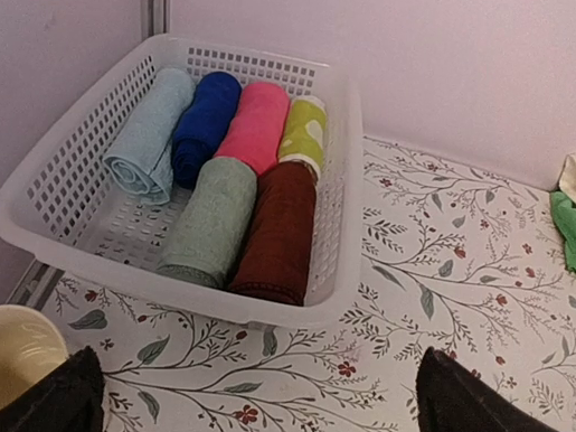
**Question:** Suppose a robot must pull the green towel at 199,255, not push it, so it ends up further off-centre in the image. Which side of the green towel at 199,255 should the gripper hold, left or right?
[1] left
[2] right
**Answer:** 1

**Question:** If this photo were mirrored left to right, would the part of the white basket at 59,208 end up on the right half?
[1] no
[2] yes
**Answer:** 2

